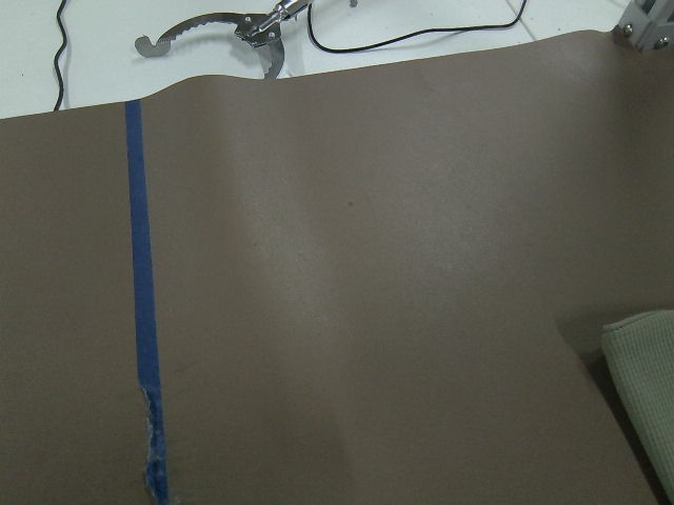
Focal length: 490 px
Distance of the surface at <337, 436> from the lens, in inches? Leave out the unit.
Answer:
8.9
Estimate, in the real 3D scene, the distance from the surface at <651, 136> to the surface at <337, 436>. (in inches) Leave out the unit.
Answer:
11.2
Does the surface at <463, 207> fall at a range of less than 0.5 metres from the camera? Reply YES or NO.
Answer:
YES
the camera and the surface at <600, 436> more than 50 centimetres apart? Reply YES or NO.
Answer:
NO
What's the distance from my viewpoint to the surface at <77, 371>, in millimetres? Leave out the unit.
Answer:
238
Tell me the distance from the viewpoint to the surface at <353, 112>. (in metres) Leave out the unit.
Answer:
0.332
